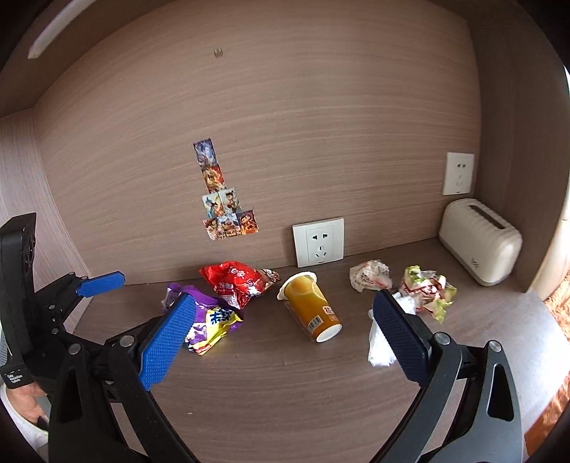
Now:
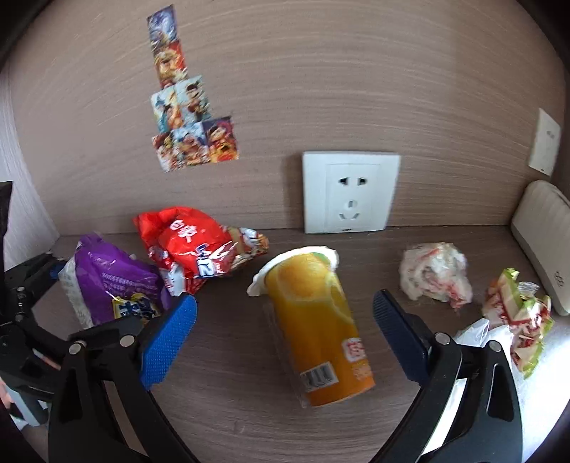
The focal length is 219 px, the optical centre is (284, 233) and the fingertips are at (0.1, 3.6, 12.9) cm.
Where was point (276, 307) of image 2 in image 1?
[290, 300]
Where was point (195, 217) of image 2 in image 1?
[240, 266]
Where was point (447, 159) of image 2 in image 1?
[377, 211]
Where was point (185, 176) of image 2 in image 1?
[225, 242]
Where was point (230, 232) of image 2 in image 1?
[259, 271]
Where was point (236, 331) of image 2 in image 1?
[273, 319]
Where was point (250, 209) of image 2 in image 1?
[265, 258]
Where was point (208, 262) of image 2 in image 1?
[253, 287]
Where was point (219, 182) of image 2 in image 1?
[246, 244]
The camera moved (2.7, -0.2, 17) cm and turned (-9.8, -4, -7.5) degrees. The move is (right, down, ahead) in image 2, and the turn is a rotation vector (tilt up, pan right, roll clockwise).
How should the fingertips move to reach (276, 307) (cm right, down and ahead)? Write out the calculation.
Match in image 1: (290, 300)
Lens distortion: small
Corrected for the turn = (290, 300) rotated by (9.8, 4, 7.5) degrees = (299, 262)
Disparity in y = 262 - 307 = -45 px
Pixels from centre = 262 - 233 = 29 px
Depth = (focal length * move down - pixels from centre * move ahead) / disparity = (219 * (-0.2) - 29 * 17) / (-45) = (-43.8 - 493) / (-45) = -536.8 / (-45) = 11.9 cm
Right of the camera = (x - centre x) * depth / focal length = (276 - 284) * 11.9 / 219 = -0.4 cm
Down from the camera = (y - centre y) * depth / focal length = (307 - 233) * 11.9 / 219 = 4.0 cm
Offset = (right, down, depth) - fingertips = (-0.4, 4.0, 11.9) - (0.1, 3.6, 12.9) = (-0.5, 0.4, -1.0) cm
Between the fingers? yes
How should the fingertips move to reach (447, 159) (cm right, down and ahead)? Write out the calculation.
Match in image 1: (377, 211)
Lens distortion: too large to triangulate
Estimated depth ~ 16.0 cm
Right of the camera ~ 15.9 cm
Down from the camera ~ -7.2 cm
Offset = (right, down, depth) - fingertips = (15.9, -7.2, 16.0) - (0.1, 3.6, 12.9) = (15.8, -10.8, 3.1) cm
Between the fingers? no
